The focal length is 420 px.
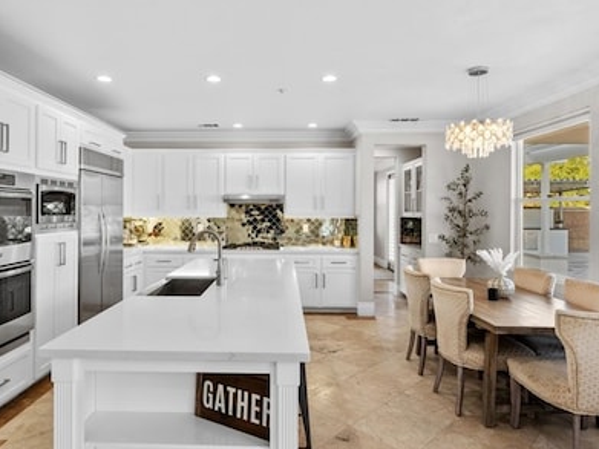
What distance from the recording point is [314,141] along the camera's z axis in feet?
20.5

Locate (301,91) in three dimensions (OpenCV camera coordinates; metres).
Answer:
(0.00, -1.34, 4.13)

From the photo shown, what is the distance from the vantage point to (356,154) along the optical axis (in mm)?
6023

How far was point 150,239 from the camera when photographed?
20.5ft

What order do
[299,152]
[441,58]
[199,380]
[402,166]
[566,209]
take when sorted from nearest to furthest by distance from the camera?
1. [199,380]
2. [441,58]
3. [566,209]
4. [299,152]
5. [402,166]

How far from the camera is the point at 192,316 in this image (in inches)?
79.2

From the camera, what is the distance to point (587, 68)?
355 centimetres

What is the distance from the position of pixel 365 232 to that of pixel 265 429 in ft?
14.2

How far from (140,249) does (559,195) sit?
16.4 ft

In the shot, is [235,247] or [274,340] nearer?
[274,340]

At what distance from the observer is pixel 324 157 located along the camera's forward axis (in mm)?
6056

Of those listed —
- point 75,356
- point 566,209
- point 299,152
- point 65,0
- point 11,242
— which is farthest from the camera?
point 299,152

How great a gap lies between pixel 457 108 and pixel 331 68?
2.13 metres

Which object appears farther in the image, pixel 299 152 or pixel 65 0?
pixel 299 152

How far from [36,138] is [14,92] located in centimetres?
39

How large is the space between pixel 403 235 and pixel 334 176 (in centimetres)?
180

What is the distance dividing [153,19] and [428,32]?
180cm

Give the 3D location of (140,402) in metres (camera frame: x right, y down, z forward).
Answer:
(-0.73, 0.80, 1.86)

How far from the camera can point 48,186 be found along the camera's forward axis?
3.27 metres

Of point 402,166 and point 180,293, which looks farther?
point 402,166

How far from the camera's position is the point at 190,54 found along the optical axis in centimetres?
310

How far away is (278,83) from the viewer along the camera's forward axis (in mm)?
3863

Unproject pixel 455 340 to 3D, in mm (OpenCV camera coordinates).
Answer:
(1132, 848, 3181)
